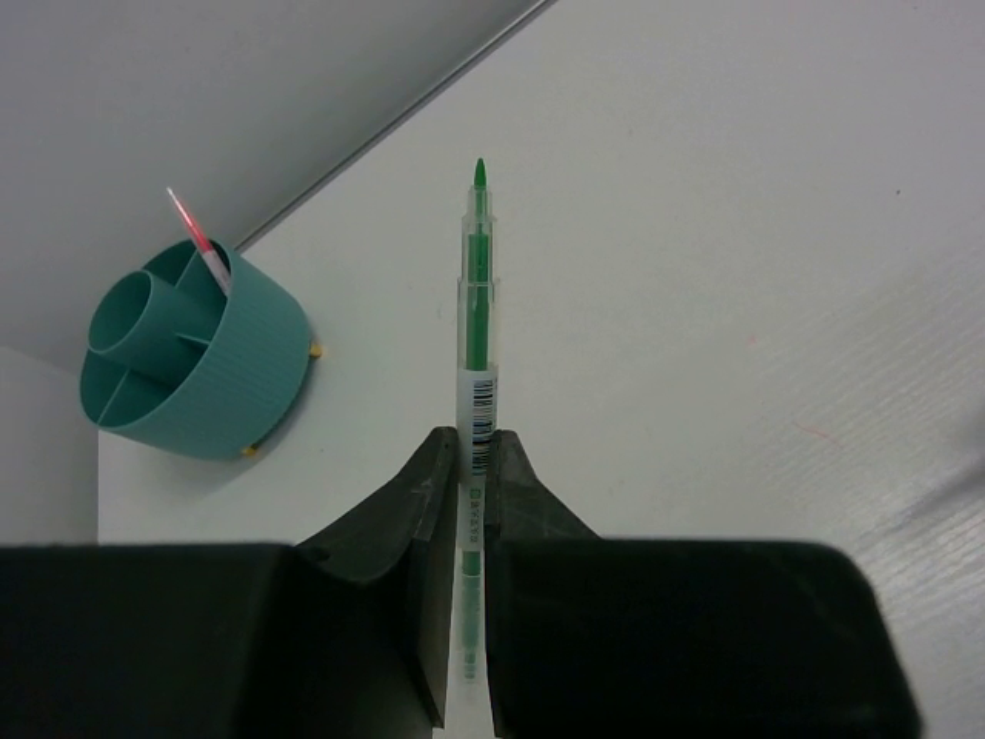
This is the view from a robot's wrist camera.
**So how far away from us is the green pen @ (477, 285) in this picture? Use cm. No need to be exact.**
It's about 13 cm away.

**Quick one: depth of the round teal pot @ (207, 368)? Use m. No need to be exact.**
It's roughly 0.37 m from the lens.

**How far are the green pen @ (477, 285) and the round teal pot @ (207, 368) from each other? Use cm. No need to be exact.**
It's about 29 cm.

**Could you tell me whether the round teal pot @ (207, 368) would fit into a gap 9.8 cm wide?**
no

